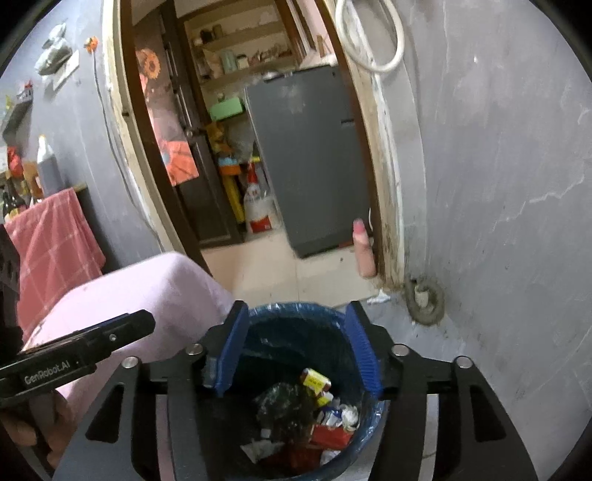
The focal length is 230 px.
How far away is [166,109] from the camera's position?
1091 millimetres

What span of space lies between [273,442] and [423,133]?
80.5 cm

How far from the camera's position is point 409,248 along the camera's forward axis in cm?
69.1

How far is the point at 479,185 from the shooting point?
35.1 centimetres

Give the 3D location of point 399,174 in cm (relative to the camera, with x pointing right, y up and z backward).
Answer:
(30.3, 20.6, -57.8)

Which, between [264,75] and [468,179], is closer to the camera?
[468,179]

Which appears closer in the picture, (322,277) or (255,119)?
(255,119)

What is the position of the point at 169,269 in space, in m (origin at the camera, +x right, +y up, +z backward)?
(-0.178, -0.032, -0.292)

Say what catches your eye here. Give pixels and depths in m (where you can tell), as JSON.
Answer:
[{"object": "grey fridge", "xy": [311, 159], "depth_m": 0.908}, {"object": "blue bag", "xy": [292, 308], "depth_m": 0.323}, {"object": "red checked cloth", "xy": [56, 237]}]

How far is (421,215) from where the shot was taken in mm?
632

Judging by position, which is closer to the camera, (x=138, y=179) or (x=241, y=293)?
(x=138, y=179)

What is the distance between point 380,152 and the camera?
565 mm

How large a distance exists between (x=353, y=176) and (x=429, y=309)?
0.64 meters

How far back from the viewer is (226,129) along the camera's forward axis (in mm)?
1523

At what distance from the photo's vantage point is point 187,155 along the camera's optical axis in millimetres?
1238

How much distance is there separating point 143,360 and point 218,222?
4.398ft

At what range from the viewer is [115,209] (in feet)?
1.87

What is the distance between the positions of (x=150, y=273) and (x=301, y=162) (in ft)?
2.53
